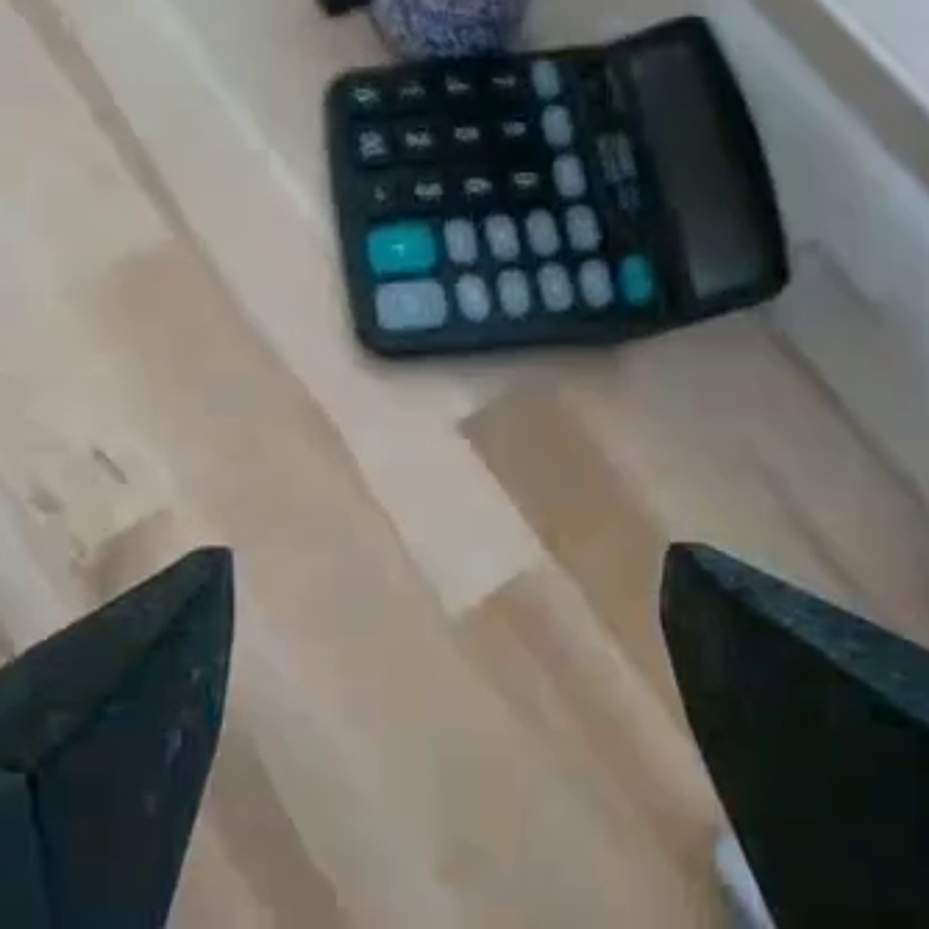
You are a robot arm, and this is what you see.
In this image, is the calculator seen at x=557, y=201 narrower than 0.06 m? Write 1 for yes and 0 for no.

0

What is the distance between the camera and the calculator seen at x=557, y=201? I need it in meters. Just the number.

0.301

